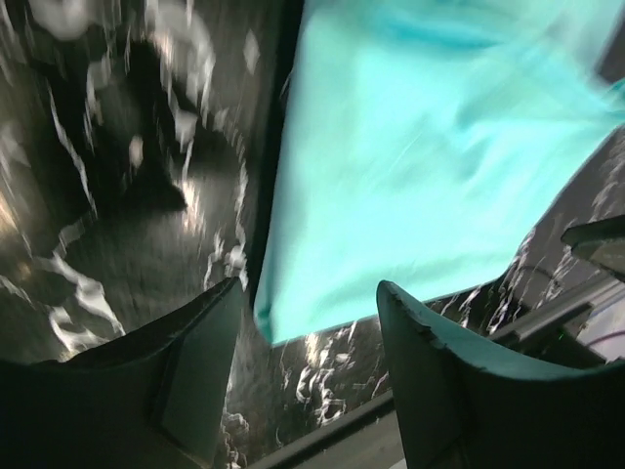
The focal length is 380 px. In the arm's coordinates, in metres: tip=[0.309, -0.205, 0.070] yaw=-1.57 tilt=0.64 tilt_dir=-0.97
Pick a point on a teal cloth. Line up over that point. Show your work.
Teal cloth: pixel (443, 119)
Spot straight below the gripper: (251, 228)
Gap right in the picture ~ 0.106 m
Gap up in the picture ~ 0.047 m
Picture right, in the arm's axes = (cos(yaw), sin(yaw)) = (cos(-1.57), sin(-1.57)) = (0.001, -1.000)
Picture up, in the arm's axes = (-sin(yaw), cos(yaw)) = (1.000, 0.001)
Move = gap right * picture right + gap up * picture up = 0.106 * (0.001, -1.000) + 0.047 * (1.000, 0.001) = (0.047, -0.106) m
Goal = tip + move = (0.309, -0.205) + (0.047, -0.106) = (0.356, -0.311) m
Distance to move = sqrt(0.047**2 + (-0.106)**2) = 0.116 m
Lined up already (within 0.02 m)? 0.116 >= 0.02, so no
